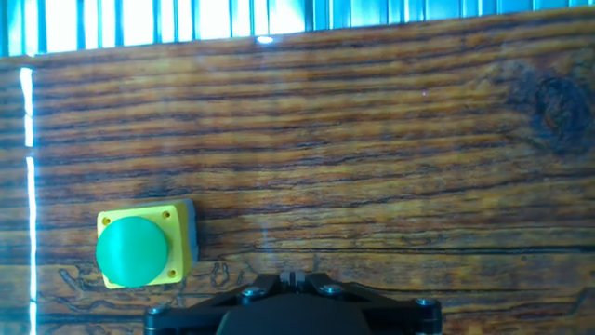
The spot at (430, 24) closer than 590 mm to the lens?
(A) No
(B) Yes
B

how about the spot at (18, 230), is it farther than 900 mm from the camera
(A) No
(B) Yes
A

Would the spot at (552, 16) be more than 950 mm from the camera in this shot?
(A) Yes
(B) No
B

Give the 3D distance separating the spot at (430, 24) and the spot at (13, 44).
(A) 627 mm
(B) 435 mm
B

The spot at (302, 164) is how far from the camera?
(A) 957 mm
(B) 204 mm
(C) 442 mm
C

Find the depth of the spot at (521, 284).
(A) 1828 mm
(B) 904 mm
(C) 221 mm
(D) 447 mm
D

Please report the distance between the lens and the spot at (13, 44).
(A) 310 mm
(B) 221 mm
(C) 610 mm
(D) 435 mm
D

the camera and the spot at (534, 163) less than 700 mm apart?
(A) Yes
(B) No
A

